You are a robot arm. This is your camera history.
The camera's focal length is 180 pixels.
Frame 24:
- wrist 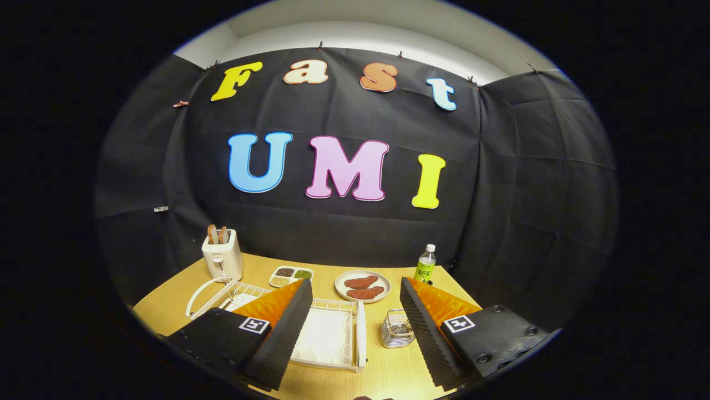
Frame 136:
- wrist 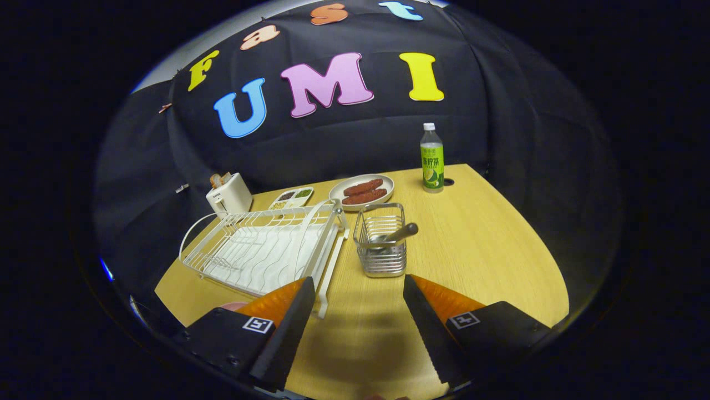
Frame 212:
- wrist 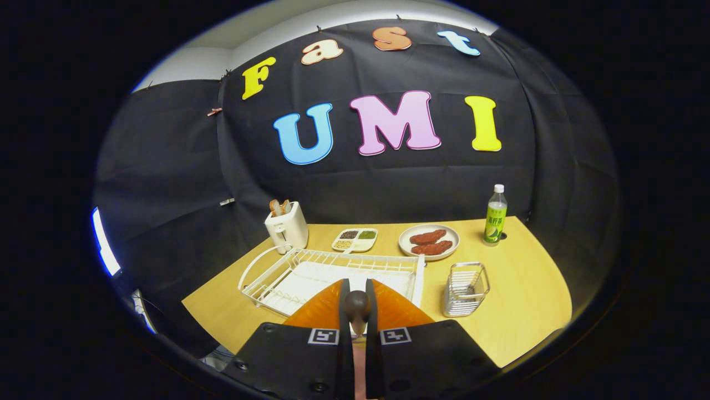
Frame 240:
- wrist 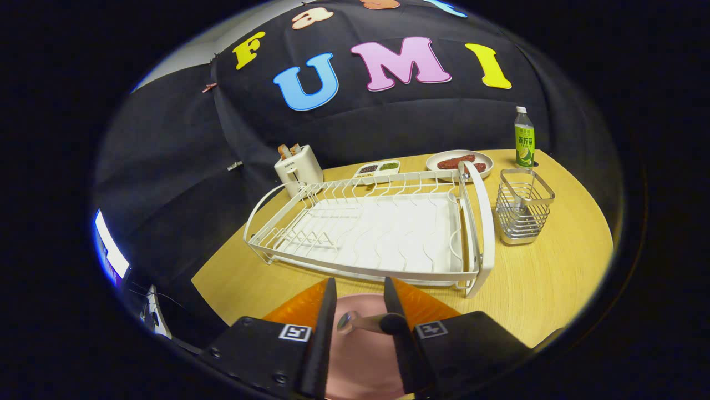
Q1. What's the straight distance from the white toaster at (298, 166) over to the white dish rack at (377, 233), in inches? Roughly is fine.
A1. 14 inches

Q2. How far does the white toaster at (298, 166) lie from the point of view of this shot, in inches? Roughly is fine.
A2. 21 inches

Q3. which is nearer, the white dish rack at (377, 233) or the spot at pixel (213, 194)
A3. the white dish rack at (377, 233)

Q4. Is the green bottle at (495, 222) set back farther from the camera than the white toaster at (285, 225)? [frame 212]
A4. no

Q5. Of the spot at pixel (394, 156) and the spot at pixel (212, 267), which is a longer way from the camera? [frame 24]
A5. the spot at pixel (394, 156)

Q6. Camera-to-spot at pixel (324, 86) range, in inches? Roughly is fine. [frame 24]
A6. 26 inches

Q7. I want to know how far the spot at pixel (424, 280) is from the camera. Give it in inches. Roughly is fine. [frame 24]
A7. 22 inches

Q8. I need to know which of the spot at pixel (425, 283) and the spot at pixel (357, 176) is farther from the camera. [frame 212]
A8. the spot at pixel (357, 176)

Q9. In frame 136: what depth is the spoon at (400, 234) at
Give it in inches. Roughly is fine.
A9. 8 inches

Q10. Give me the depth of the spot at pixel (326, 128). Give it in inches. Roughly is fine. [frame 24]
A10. 28 inches

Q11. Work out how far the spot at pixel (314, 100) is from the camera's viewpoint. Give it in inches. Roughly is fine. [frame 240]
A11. 25 inches

